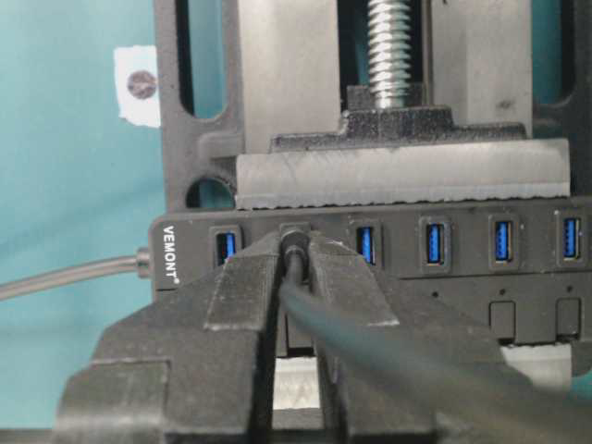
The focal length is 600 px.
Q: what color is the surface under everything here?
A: a teal or light blue surface
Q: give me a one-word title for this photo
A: connection
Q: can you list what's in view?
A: there's a usb hub held in a metal vise, a gripper holding a cable, another cable on the left, and a small white patch with a dark round spot.
Q: Estimate the camera's range to point (487,162). (Unit: inches)
A: 7.1
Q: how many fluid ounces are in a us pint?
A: 16 fluid ounces
Q: Camera-to-point (25,413) range (inches)?
A: 9.6
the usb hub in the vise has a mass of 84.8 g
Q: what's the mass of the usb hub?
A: the usb hub has a mass of 84.8 g.
